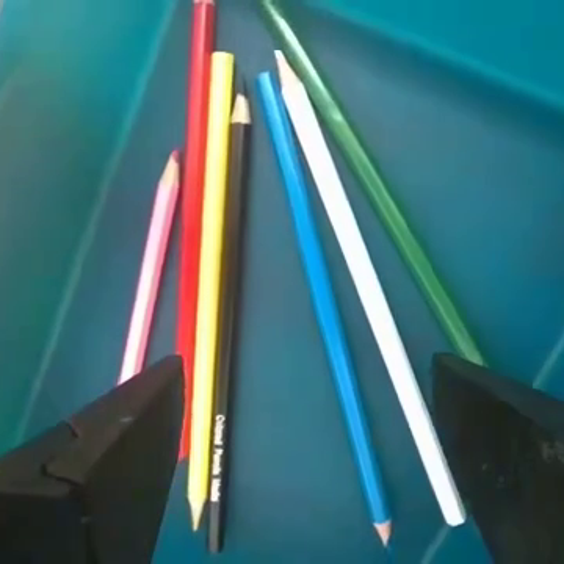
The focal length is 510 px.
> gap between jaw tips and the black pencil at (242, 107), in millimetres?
About 100 mm.
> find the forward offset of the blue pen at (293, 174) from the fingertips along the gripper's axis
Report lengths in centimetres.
About 7.6 cm.
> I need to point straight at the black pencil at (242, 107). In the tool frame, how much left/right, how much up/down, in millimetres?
Left 16 mm, up 52 mm.
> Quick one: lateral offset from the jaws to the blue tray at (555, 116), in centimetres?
Right 8.1 cm.
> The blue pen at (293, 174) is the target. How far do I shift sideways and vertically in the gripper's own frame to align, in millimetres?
Right 1 mm, up 30 mm.
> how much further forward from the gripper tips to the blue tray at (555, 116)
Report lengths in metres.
About 0.068 m.
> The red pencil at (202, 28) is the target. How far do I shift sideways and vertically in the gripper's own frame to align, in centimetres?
Left 2.9 cm, up 7.6 cm.
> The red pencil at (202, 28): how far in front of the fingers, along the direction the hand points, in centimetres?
About 9.0 cm.
